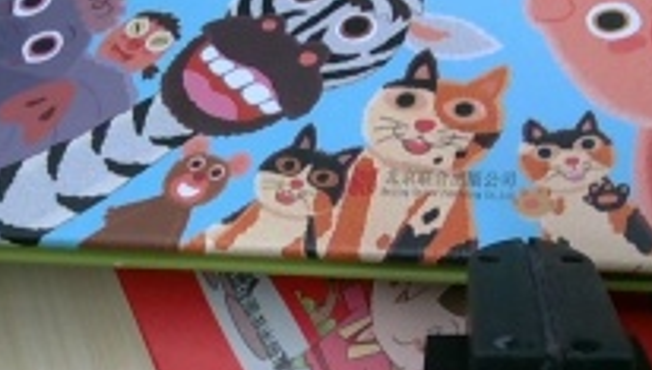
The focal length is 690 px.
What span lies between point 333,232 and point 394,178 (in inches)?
0.50

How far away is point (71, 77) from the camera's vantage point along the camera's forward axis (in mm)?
146

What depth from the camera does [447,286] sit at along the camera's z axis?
0.116m

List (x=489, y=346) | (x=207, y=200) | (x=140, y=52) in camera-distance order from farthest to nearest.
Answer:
1. (x=140, y=52)
2. (x=207, y=200)
3. (x=489, y=346)

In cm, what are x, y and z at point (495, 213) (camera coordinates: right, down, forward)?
(2.5, 0.4, 10.0)

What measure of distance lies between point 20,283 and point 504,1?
0.401 feet

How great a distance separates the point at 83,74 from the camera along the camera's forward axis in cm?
14.5

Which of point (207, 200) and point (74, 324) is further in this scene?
point (74, 324)

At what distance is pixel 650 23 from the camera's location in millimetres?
116

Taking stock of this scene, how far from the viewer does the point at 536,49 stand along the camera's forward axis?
0.119m

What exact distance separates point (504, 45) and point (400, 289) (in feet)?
0.154

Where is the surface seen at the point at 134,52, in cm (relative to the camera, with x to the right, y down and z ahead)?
(-3.6, -2.5, 14.6)

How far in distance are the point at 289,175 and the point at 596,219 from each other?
0.049 m

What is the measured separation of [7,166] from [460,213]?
0.081 m

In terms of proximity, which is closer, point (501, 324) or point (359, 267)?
point (501, 324)

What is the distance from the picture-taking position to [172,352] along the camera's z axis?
0.136m

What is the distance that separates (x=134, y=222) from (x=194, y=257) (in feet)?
0.039

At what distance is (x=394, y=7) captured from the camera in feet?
0.443

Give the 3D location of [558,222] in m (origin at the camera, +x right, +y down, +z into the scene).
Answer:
(0.034, 0.005, 0.097)

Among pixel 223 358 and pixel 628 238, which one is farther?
pixel 223 358

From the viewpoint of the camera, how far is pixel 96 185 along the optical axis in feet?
0.404

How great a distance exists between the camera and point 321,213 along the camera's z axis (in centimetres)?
10.8

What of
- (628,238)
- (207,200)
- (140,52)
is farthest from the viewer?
(140,52)
